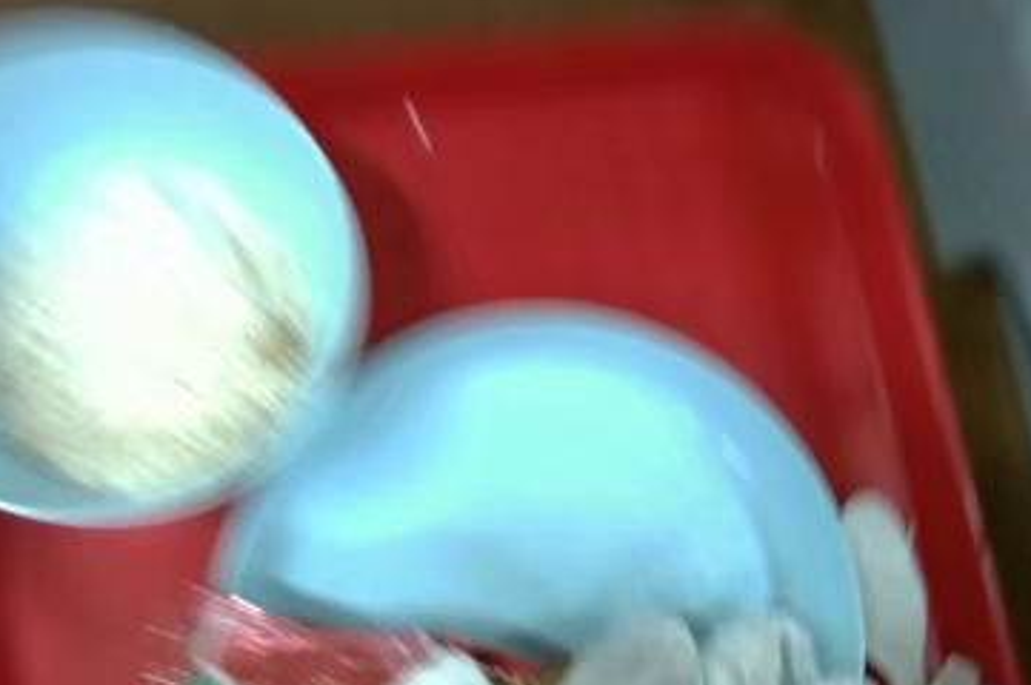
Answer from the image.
As seen in the frame, should the light blue plate @ 549,483 be carried up or down to reach the pale blue bowl @ 47,98?
a) up
b) down
a
Is the rice less than 16 centimeters wide?
a) No
b) Yes
b
Seen in the photo, is the rice positioned left or right of the light blue plate @ 549,483?
a) left
b) right
a
If the robot picked up the light blue plate @ 549,483, which horizontal direction would it need to carry it to reach the pale blue bowl @ 47,98?
a) right
b) left
b
The rice remains still. In the picture, must the pale blue bowl @ 47,98 travel down or up to get to it?
a) up
b) down
b
